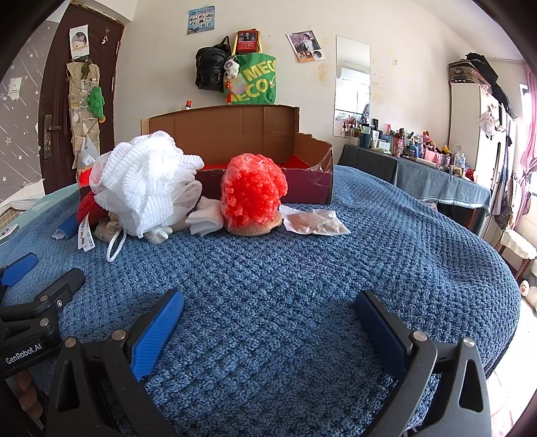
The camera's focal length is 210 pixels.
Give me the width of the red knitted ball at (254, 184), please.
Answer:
~0.051 m
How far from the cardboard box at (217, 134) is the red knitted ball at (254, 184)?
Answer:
~0.349 m
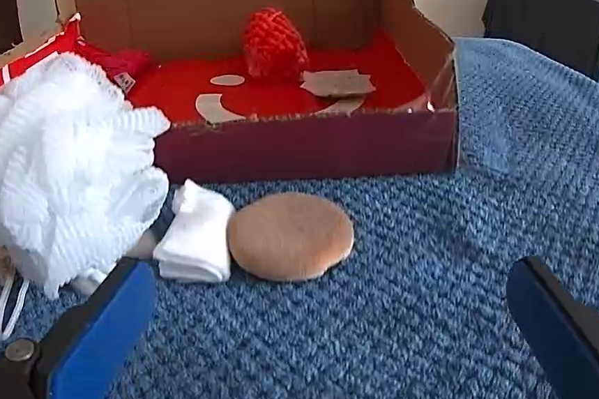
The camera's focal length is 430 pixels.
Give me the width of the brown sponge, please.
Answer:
~0.054 m
